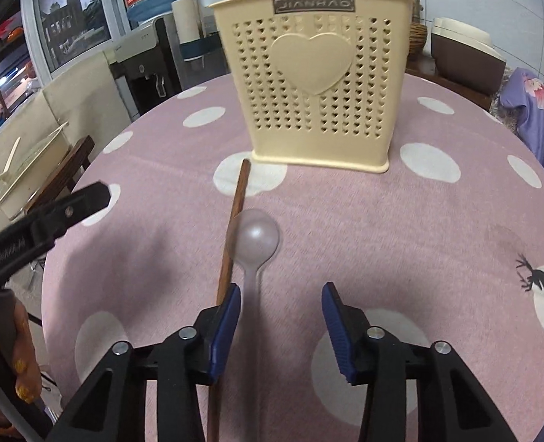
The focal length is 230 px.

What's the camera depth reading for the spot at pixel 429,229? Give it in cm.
14.7
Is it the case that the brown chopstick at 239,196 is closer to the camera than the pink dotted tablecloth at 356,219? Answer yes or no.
no
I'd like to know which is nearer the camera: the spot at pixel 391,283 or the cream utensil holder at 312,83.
spot at pixel 391,283
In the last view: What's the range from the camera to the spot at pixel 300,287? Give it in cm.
13.7
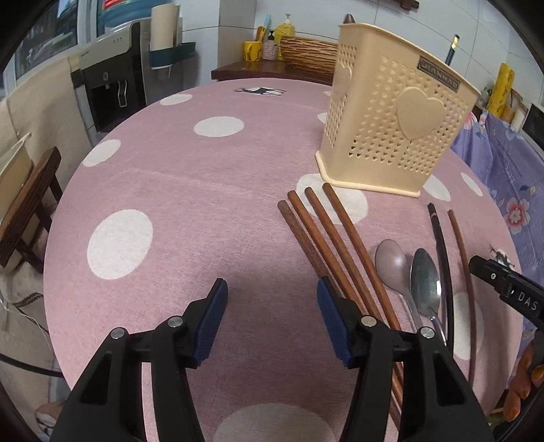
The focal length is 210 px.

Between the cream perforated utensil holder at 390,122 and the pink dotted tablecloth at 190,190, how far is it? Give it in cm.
18.5
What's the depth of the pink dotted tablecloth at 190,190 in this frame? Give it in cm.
17.7
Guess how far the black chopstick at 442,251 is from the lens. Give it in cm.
15.4
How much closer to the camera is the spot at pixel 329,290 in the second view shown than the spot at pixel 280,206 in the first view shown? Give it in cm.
8.4
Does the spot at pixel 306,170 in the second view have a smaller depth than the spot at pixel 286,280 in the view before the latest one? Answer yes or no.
no
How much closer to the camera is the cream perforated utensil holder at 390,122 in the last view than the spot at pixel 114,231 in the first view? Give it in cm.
5.8
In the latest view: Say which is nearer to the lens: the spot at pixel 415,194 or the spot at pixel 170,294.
spot at pixel 170,294
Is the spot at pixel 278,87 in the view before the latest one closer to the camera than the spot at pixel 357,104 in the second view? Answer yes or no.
no
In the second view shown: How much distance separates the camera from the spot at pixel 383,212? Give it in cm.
18.3
